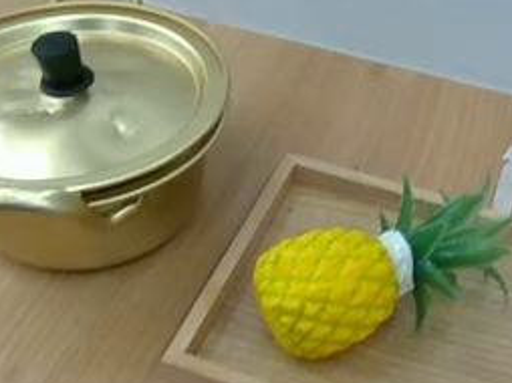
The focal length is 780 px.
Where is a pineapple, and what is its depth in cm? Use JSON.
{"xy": [329, 285], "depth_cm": 34.8}
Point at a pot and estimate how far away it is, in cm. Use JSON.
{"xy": [65, 119], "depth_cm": 38.9}
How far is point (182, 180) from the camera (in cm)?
40.6
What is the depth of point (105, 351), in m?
0.39
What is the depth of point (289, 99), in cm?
54.0
